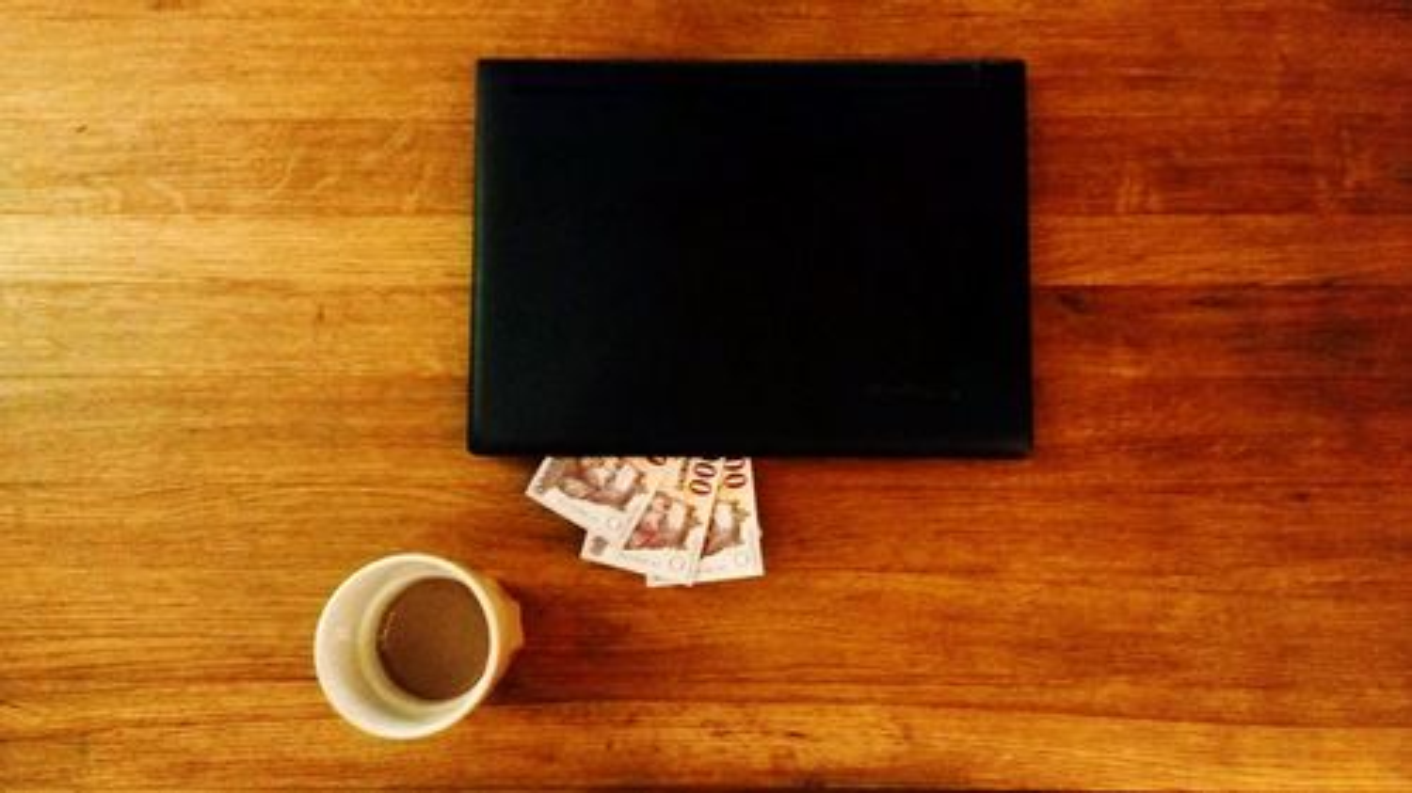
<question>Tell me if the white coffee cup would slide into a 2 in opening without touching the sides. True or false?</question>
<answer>false</answer>
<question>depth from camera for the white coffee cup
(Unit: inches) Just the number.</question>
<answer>35.5</answer>
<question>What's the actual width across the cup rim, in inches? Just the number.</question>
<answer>4.0</answer>
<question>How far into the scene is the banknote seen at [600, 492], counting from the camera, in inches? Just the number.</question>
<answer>37.4</answer>
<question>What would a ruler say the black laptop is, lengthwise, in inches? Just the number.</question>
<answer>12.5</answer>
